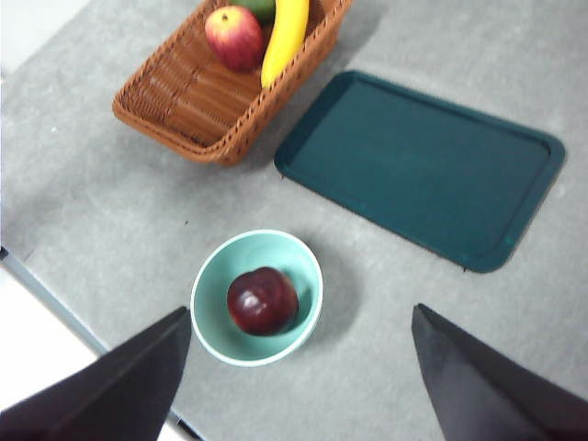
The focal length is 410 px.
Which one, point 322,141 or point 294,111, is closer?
point 322,141

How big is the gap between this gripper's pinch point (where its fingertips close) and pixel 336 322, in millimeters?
273

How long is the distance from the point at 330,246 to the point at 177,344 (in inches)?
12.49

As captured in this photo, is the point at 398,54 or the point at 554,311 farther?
the point at 398,54

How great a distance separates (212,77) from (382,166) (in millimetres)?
272

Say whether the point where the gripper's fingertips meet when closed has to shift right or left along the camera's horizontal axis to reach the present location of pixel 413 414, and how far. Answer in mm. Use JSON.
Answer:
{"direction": "right", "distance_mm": 90}

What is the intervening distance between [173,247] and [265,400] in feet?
0.644

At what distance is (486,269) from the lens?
1.205 ft

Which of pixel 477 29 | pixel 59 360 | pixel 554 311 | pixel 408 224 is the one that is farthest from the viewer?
pixel 477 29

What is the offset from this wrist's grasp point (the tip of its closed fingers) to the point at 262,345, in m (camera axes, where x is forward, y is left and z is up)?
(0.247, 0.036, -0.084)

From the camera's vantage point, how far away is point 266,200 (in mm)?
465

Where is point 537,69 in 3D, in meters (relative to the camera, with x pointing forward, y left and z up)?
(0.453, -0.257, 0.163)

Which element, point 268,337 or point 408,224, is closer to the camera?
point 268,337

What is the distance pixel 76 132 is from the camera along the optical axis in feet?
1.951

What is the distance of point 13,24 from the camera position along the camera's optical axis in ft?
2.282

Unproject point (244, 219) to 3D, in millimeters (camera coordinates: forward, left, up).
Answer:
(461, 63, 0)

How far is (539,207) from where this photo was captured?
0.386 metres

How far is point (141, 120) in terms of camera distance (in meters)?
0.482

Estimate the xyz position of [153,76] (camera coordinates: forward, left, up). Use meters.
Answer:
(0.532, 0.188, 0.182)

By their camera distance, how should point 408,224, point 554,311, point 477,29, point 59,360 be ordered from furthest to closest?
point 477,29 > point 59,360 > point 408,224 > point 554,311

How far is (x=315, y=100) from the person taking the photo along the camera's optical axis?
1.652 feet

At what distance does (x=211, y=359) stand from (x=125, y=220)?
209mm

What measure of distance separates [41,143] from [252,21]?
355mm

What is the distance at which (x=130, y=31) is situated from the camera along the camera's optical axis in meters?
0.675

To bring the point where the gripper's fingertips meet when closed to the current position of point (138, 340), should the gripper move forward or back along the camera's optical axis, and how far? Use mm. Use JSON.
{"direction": "back", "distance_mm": 24}

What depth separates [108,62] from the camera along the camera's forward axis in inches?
25.64

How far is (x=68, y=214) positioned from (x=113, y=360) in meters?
0.508
